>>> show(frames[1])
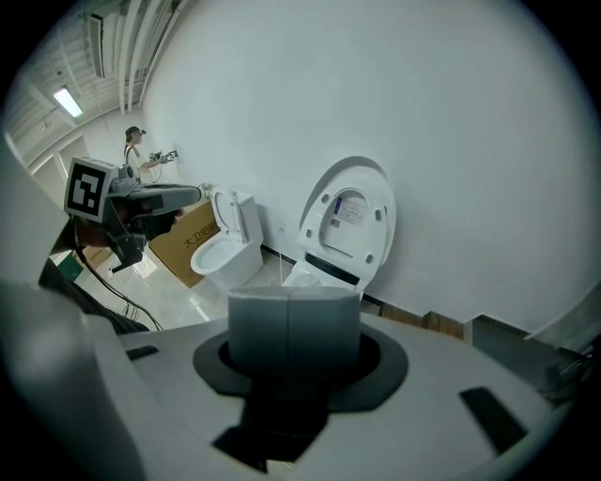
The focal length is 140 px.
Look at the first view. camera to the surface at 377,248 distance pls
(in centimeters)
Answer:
Approximately 50.7 cm
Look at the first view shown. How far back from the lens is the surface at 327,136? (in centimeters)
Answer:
Approximately 52.2 cm
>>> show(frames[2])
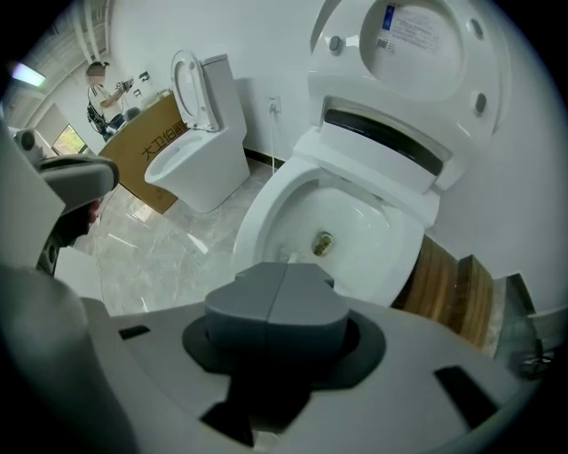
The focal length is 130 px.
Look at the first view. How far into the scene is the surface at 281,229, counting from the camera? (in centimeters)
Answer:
Approximately 108.7 cm
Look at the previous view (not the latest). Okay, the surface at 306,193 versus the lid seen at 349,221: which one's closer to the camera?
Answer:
The lid seen at 349,221
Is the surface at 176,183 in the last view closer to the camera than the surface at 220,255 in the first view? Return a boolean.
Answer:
True
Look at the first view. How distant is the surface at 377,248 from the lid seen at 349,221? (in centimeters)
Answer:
Approximately 16.9 cm
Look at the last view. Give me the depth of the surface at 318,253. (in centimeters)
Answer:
Approximately 48.9 cm
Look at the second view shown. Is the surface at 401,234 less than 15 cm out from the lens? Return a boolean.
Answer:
False
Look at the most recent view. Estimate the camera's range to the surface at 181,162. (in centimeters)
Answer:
Approximately 45.6 cm
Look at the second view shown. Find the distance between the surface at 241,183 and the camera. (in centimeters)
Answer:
Approximately 86.4 cm
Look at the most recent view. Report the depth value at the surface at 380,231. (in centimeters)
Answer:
Approximately 33.3 cm
